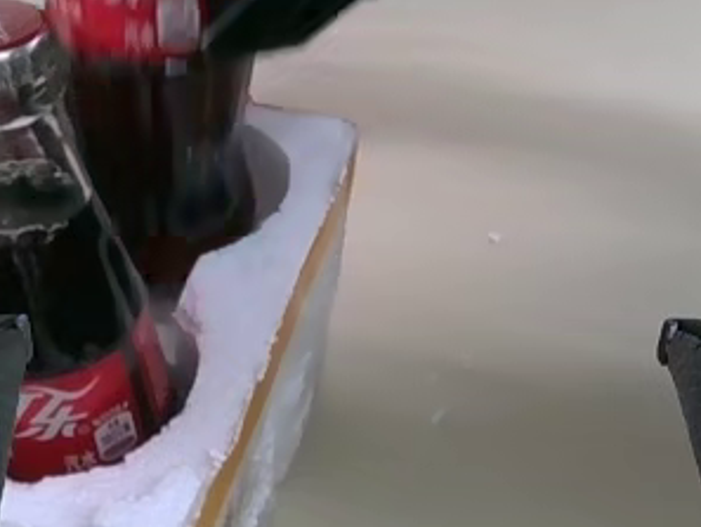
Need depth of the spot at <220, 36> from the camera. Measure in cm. I'd estimate 23.0 cm.
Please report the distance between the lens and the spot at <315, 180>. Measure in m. Approximately 0.286 m.
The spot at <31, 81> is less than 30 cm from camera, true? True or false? true
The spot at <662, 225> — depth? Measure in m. Roughly 0.434 m.
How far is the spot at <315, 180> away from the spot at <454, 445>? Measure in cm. Approximately 11.0 cm.
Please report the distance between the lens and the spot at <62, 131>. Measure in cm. 18.4 cm from the camera.
